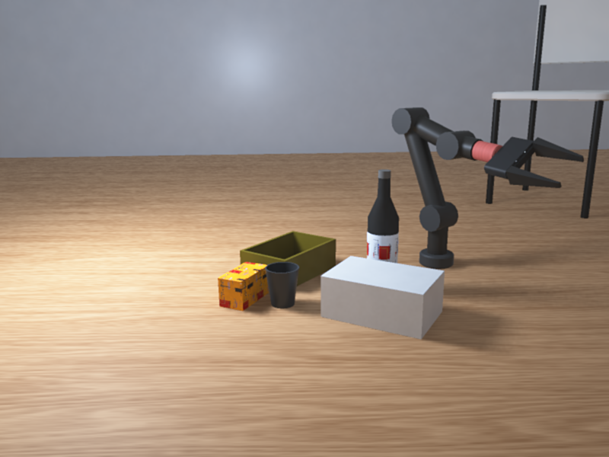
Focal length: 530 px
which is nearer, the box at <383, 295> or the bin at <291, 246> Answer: box
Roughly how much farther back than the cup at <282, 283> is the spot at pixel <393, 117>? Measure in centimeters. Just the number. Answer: 30
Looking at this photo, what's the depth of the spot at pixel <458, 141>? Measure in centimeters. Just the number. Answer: 136
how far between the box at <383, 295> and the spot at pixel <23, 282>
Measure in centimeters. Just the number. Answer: 97
